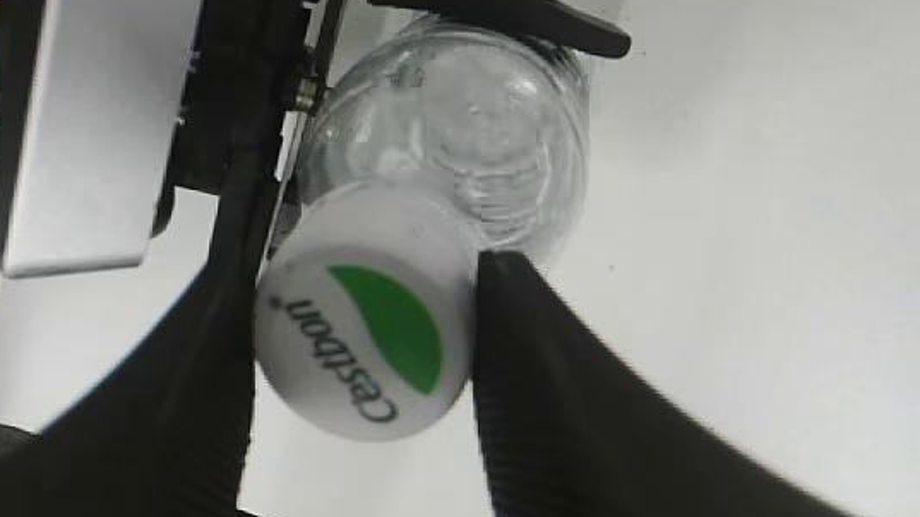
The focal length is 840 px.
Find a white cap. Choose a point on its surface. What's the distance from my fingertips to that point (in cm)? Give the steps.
Where the fingertips would meet: pixel (368, 314), depth ≈ 12.1 cm
White cap: pixel (364, 339), depth ≈ 11.5 cm
Forward = object depth − fingertip depth = 11.5 − 12.1 = -0.6 cm
Right of the fingertips ≈ -0.1 cm
Down from the fingertips ≈ 0.2 cm
Distance = √(forward² + right² + down²) = √((-0.6)² + (-0.1)² + 0.2²) = 0.6 cm
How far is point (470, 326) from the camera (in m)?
0.114
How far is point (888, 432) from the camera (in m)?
0.280
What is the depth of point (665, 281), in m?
0.284
